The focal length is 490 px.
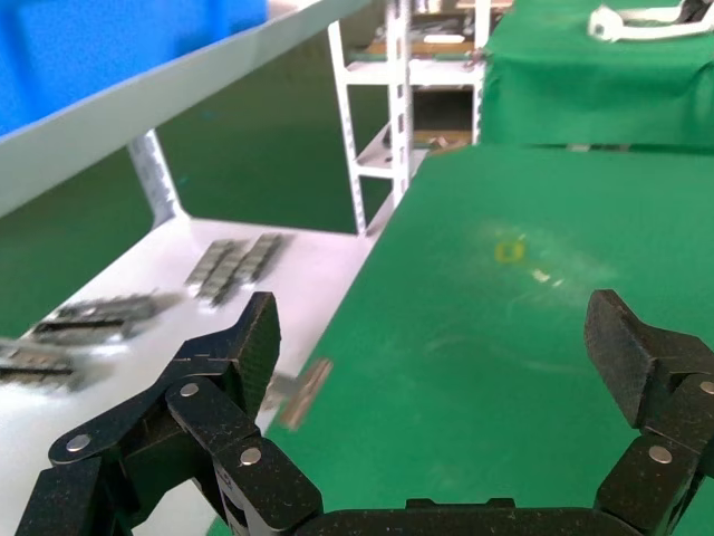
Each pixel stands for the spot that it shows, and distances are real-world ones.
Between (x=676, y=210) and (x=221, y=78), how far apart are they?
1.835 ft

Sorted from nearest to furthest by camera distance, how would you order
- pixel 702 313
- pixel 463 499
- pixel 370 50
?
pixel 463 499
pixel 702 313
pixel 370 50

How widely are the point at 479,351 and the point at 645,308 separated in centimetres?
17.6

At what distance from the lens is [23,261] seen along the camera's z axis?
2.414 m

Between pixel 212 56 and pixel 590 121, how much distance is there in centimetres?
119.0

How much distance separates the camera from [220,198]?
2451 millimetres

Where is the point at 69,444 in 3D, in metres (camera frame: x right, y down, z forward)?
(-0.054, 0.033, 0.095)

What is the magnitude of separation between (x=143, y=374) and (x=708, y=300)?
25.21 inches

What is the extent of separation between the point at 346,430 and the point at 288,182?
7.296ft

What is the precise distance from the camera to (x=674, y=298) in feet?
1.504

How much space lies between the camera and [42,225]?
2.694m

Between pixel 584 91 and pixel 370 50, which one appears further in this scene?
pixel 370 50

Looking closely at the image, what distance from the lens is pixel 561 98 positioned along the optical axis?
47.63 inches

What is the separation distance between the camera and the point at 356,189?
1.798 metres

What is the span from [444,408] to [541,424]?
7.6 centimetres

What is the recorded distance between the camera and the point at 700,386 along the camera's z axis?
0.098m

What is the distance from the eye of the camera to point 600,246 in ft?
1.760

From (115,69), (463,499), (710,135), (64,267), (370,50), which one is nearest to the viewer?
(115,69)

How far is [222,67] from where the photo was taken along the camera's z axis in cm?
28.6

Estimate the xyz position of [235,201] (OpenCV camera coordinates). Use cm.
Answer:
(-58.0, -32.0, 240.8)

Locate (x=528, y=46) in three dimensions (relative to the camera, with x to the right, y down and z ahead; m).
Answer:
(0.452, -0.584, 1.247)

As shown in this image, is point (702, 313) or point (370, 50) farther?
point (370, 50)

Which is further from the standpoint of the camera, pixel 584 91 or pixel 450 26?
pixel 450 26
